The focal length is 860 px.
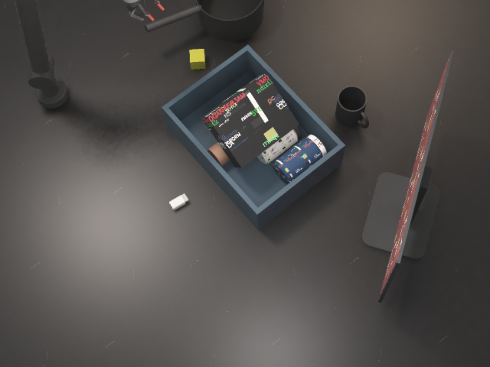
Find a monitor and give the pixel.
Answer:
(394, 198)

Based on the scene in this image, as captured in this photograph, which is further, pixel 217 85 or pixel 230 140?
pixel 217 85

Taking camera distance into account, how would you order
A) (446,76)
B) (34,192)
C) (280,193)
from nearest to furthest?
1. (446,76)
2. (280,193)
3. (34,192)

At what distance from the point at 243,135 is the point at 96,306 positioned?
22.89 inches

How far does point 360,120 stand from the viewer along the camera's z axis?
2378 millimetres

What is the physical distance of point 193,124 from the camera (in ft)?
7.919

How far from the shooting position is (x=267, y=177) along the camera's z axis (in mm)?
2346

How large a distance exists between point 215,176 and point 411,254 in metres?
0.555

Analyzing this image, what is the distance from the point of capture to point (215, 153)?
2312 millimetres

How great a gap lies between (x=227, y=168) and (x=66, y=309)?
1.864ft

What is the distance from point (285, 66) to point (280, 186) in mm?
377

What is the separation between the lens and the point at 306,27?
2.527m

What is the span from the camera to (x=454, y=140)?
237.7 cm

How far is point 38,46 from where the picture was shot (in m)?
2.178

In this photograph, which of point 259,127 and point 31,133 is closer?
point 259,127

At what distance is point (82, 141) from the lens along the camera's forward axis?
240.5 centimetres

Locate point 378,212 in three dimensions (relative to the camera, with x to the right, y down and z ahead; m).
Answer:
(0.356, 0.078, 2.292)

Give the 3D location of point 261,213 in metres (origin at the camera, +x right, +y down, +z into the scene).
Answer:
(0.042, 0.077, 2.201)

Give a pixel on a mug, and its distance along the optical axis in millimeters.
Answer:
(351, 107), 2419 millimeters
